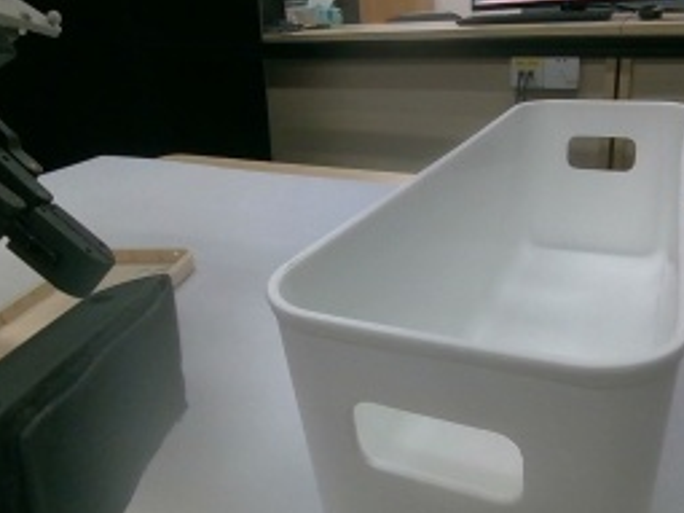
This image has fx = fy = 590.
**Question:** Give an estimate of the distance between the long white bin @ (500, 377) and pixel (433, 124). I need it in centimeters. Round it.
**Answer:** 159

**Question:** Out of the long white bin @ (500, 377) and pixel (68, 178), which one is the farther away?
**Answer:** pixel (68, 178)

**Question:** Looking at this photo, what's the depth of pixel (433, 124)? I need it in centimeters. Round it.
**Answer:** 164

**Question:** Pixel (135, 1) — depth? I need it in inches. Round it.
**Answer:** 61

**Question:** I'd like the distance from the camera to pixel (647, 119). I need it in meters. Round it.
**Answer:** 0.32

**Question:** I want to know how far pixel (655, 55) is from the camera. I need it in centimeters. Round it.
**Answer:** 99

